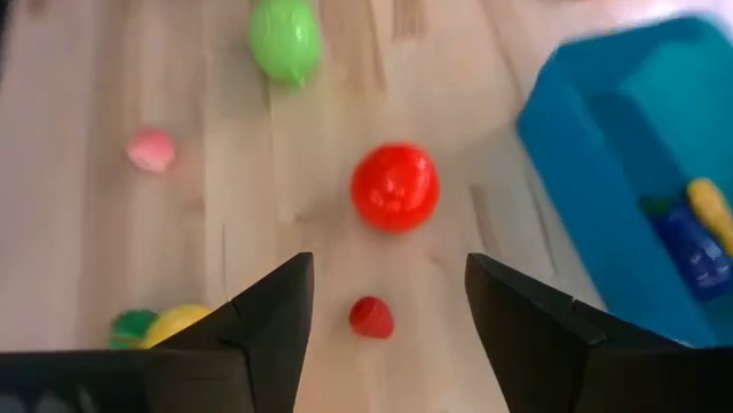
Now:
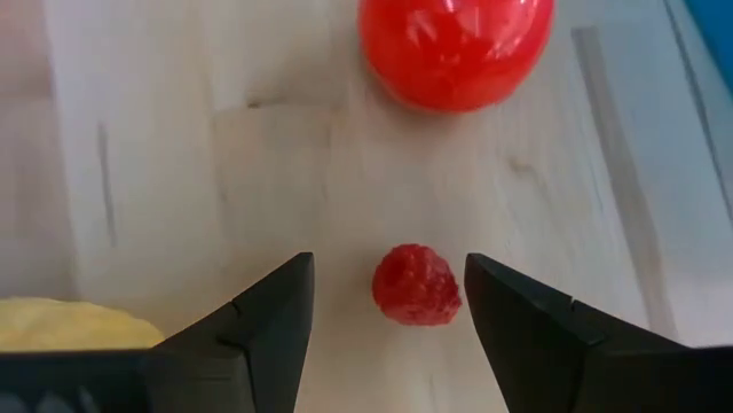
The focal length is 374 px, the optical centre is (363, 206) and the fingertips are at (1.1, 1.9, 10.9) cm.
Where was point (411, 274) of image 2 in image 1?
[367, 310]
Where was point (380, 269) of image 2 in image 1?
[353, 308]
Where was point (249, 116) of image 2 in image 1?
[294, 226]
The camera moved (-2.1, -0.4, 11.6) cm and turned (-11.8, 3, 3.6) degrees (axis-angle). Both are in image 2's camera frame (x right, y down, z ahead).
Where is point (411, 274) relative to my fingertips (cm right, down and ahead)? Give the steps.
Match in image 1: (367, 310)
Lens distortion: small
Without the rotation = (367, 310) rotated by (11.8, -3, -3.6) degrees = (351, 231)
Parallax in x = 351 - 411 = -60 px
Pixels from centre = 351 - 363 = -12 px
Depth = (focal length * move right - pixels from centre * move ahead) / parallax = (374 * (-2.1) - (-12) * 11.6) / (-60) = (-785.4 - (-139.2)) / (-60) = -646.2 / (-60) = 10.8 cm
Right of the camera = (x - centre x) * depth / focal length = (411 - 363) * 10.8 / 374 = 1.4 cm
Down from the camera = (y - centre y) * depth / focal length = (274 - 206) * 10.8 / 374 = 2.0 cm
From the fingertips = (right, down, depth) - fingertips = (1.4, 2.0, 10.8) - (1.1, 1.9, 10.9) = (0.3, 0.1, -0.1) cm
Between the fingers? yes
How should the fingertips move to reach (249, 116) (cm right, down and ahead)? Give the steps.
Match in image 1: (294, 226)
Lens distortion: small
Without the rotation = (294, 226) rotated by (11.8, -3, -3.6) degrees = (272, 153)
Parallax in y = 153 - 116 = 37 px
Pixels from centre = 153 - 206 = -53 px
Depth = (focal length * move down - pixels from centre * move ahead) / parallax = (374 * (-0.4) - (-53) * 11.6) / 37 = (-149.6 - (-614.8)) / 37 = 465.2 / 37 = 12.6 cm
Right of the camera = (x - centre x) * depth / focal length = (249 - 363) * 12.6 / 374 = -3.8 cm
Down from the camera = (y - centre y) * depth / focal length = (116 - 206) * 12.6 / 374 = -3.0 cm
From the fingertips = (right, down, depth) - fingertips = (-3.8, -3.0, 12.6) - (1.1, 1.9, 10.9) = (-4.9, -4.9, 1.7) cm
Between the fingers? no
